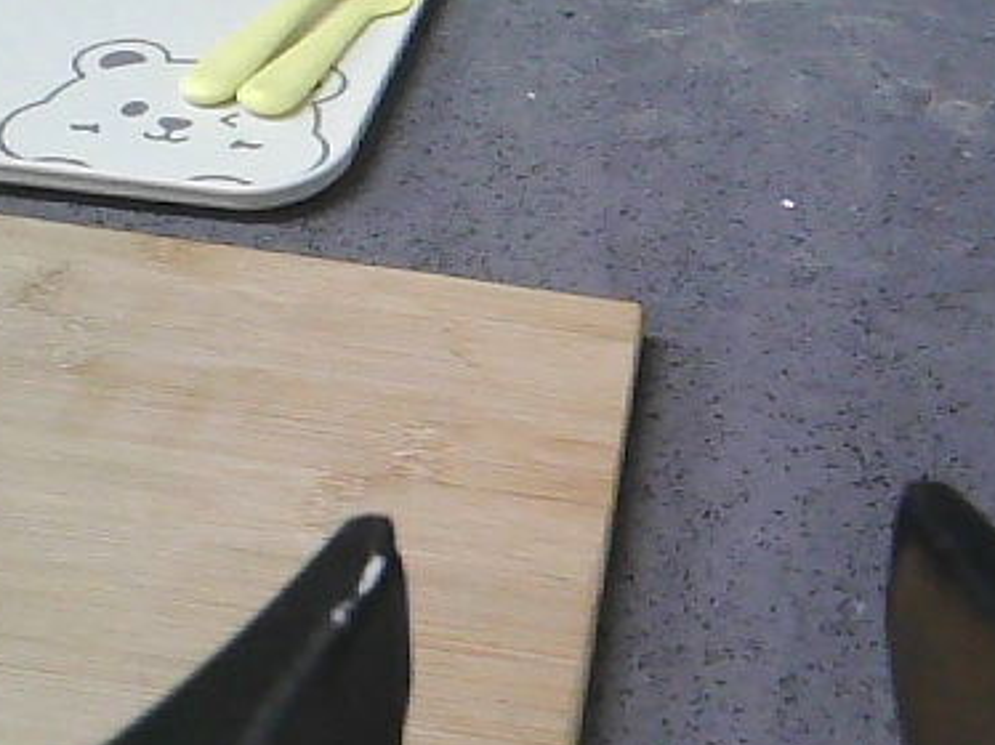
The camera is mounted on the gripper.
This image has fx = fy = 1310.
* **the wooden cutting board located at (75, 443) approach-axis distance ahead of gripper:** 0.197 m
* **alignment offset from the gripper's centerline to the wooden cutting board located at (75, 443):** left: 0.146 m and down: 0.095 m
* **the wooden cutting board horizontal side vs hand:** left
